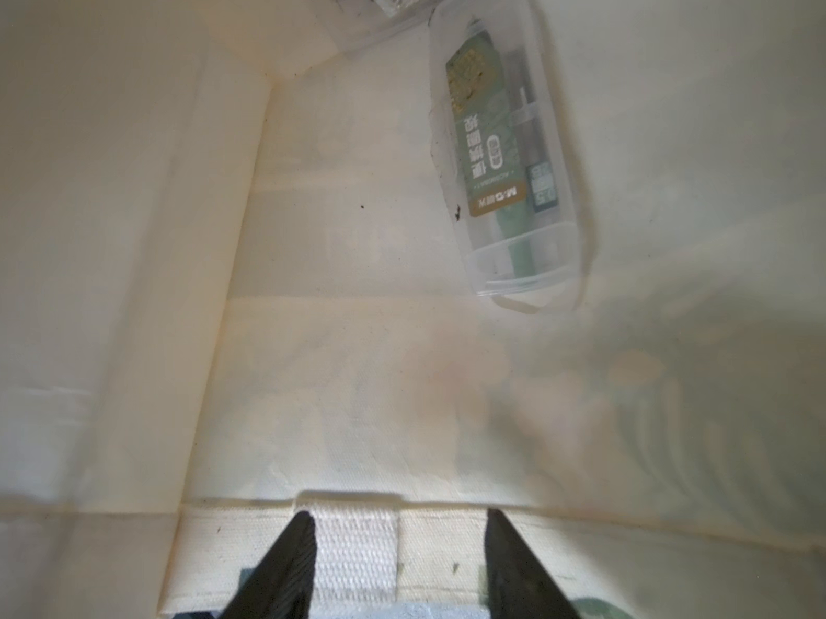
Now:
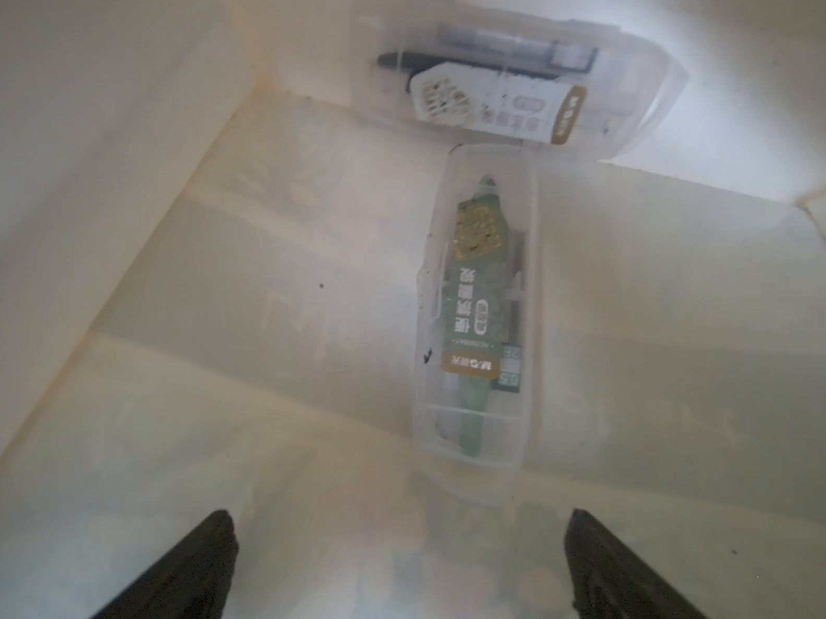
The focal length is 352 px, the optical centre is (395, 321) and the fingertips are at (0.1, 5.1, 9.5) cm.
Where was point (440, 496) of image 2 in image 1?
[514, 329]
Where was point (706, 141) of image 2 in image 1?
out of view
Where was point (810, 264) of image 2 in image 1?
out of view
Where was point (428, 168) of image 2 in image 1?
[419, 55]
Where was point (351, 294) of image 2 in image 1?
[384, 199]
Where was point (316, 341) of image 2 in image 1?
[370, 249]
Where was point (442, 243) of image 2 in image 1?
[441, 110]
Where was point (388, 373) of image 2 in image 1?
[438, 249]
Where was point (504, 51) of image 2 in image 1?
out of view
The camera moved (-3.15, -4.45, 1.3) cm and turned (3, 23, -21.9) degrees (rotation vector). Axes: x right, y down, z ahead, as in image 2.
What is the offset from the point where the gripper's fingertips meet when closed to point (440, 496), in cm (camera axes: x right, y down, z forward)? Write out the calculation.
Match in image 1: (514, 329)
Lens distortion: small, but non-square pixels can throw off triangulation
Depth by eye ≈ 12.1 cm
Right of the camera ≈ 1.6 cm
Down from the camera ≈ 5.6 cm
Offset = (right, down, depth) - fingertips = (1.6, 5.6, 12.1) - (0.1, 5.1, 9.5) = (1.5, 0.5, 2.6) cm
Is that point where the fingertips would close? no
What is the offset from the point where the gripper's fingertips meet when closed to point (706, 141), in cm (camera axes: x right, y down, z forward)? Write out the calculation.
Match in image 1: out of view, so can't triangulate
Depth by eye ≈ 15.4 cm
Right of the camera ≈ 13.6 cm
Down from the camera ≈ -7.4 cm
Offset = (right, down, depth) - fingertips = (13.6, -7.4, 15.4) - (0.1, 5.1, 9.5) = (13.5, -12.5, 5.9) cm
Is that point where the fingertips would close? no
